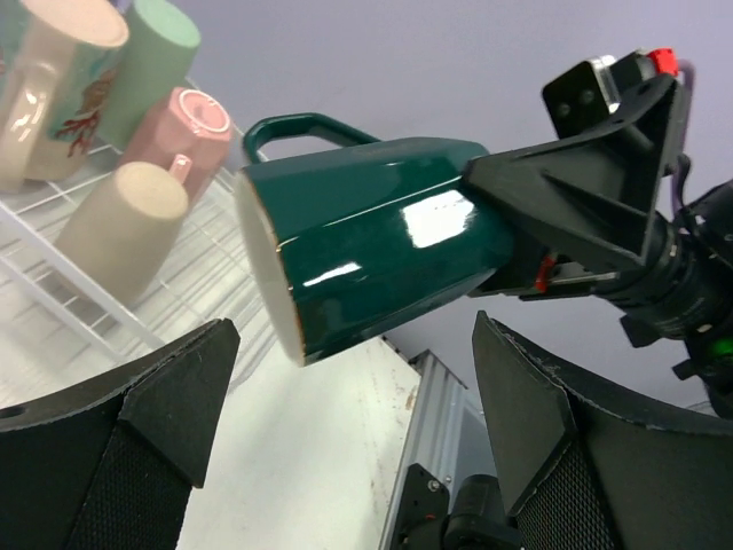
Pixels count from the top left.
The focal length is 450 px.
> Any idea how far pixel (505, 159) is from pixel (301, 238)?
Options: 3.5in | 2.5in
3.5in
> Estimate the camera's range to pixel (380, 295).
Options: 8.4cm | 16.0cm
16.0cm
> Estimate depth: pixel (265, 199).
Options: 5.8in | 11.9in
5.8in
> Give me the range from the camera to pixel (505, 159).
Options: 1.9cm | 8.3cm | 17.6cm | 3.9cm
17.6cm
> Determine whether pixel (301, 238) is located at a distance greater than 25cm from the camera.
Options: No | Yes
No
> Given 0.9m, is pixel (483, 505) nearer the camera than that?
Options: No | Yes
Yes
